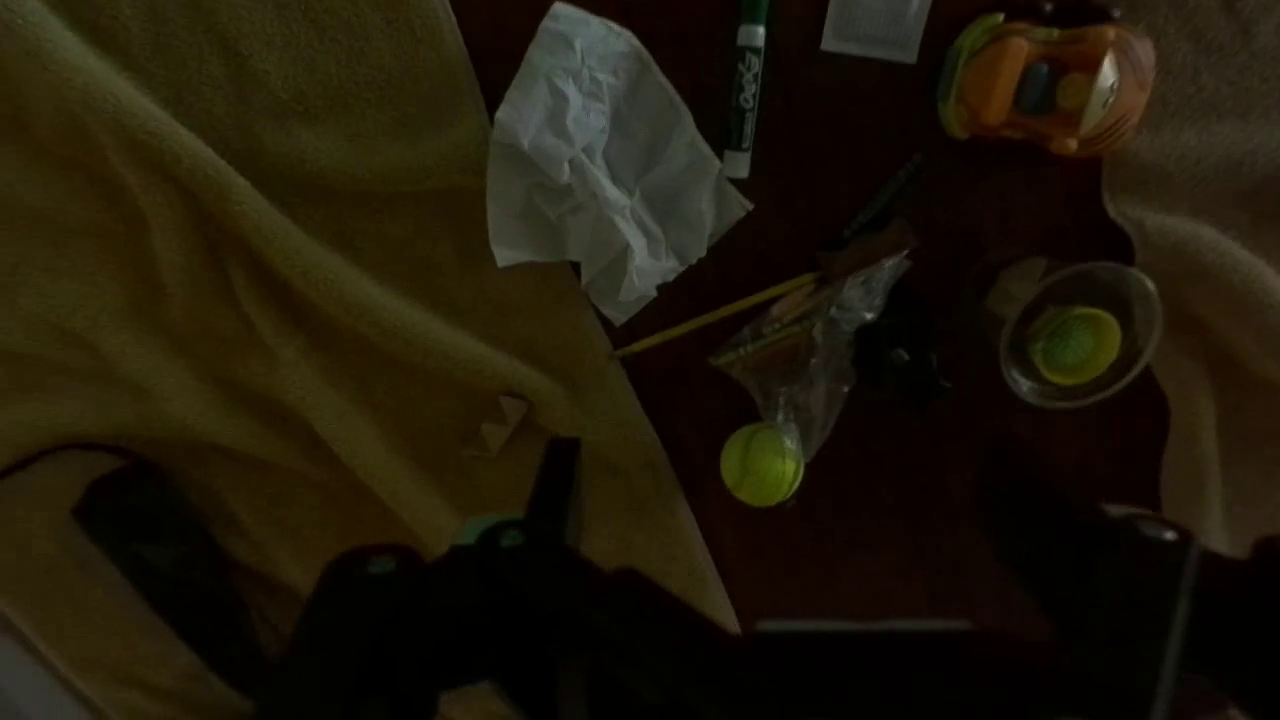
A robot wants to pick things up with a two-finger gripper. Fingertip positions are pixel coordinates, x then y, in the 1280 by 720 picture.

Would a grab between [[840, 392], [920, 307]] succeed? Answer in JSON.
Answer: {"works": false, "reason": "slips"}

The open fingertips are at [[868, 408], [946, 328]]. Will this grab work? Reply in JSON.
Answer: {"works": true}

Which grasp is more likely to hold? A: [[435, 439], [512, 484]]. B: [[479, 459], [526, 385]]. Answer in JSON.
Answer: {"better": "B", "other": "misses"}

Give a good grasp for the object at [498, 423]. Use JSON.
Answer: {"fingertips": [[474, 409], [525, 434]]}

